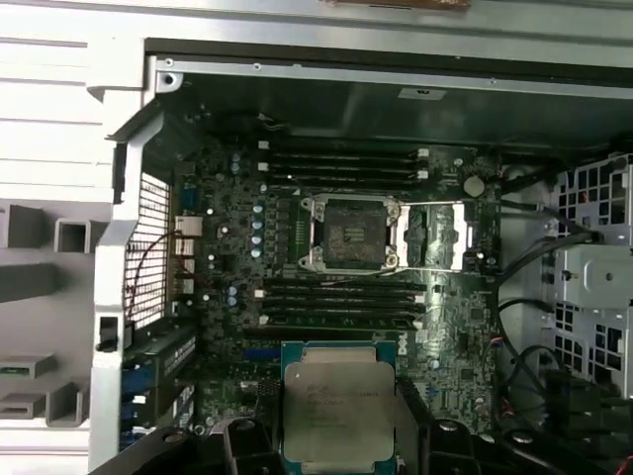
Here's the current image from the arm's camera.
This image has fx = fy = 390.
**How long would a straight line from the surface at [182, 292] to the surface at [107, 48] be?
(A) 14.6 in
(B) 2.4 in
(C) 8.0 in
(D) 4.4 in**
C

**How long would a straight line from the surface at [391, 297] to the surface at [117, 441] be?
(A) 5.8 in
(B) 16.4 in
(C) 9.7 in
(D) 27.6 in**
C

**How long would a straight line from the surface at [528, 344] to the surface at [62, 390] be?
(A) 4.8 in
(B) 9.2 in
(C) 17.5 in
(D) 2.5 in**
C

**How far is the surface at [62, 390] from me, looking through this camera?
(A) 13.7 in
(B) 29.6 in**
A

**The surface at [391, 297] closer than 10 in to the lens?
(A) No
(B) Yes**
A

**What distance separates the surface at [528, 344] from the camera?
(A) 15.5 in
(B) 22.9 in**
A

**Tell me the distance between the camera and the surface at [117, 441].
(A) 4.1 in
(B) 8.5 in**
B

**Does the surface at [182, 292] appear deeper in the image than the surface at [107, 48]?
(A) Yes
(B) No**
A

